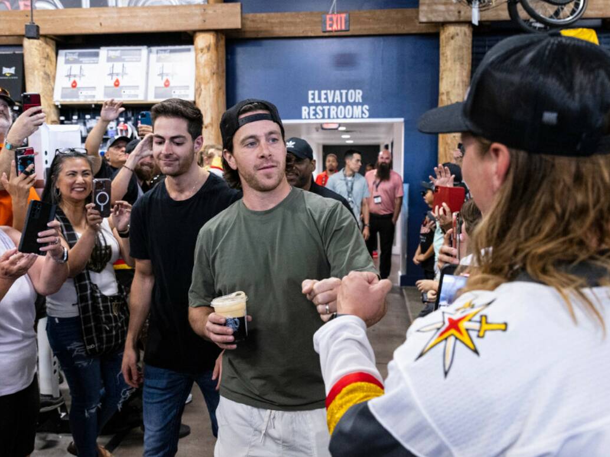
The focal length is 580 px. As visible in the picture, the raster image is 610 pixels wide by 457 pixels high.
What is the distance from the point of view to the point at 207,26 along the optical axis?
21.6 feet

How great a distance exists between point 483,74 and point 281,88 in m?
6.62

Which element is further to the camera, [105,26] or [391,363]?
[105,26]

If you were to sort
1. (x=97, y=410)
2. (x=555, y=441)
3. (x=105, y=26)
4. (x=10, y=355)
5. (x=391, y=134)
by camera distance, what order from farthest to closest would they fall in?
(x=391, y=134) > (x=105, y=26) > (x=97, y=410) > (x=10, y=355) > (x=555, y=441)

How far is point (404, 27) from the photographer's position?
22.7ft

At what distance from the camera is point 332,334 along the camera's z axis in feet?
3.63

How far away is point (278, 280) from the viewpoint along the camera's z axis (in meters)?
1.87

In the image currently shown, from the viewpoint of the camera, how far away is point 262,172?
1.99 m

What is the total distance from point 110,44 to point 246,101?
581cm

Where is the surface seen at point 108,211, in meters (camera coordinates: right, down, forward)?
(-0.92, -0.08, 2.70)

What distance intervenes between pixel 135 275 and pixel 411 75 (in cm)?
533

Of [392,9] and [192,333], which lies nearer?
[192,333]

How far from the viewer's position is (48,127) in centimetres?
417

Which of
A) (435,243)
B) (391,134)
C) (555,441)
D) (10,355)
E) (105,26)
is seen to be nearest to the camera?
(555,441)

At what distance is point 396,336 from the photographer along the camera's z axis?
5.58 m

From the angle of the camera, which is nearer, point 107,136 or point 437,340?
point 437,340

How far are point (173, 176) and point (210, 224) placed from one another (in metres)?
0.56

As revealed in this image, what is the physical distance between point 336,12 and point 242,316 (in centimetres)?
599

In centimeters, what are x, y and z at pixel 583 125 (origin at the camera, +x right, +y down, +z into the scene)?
(39, -14, 82)

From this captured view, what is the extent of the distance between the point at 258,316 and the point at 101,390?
1626 mm

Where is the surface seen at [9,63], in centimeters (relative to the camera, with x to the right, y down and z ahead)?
(-350, -196, 679)

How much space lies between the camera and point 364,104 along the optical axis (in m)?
7.23

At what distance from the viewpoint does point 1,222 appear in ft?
9.42
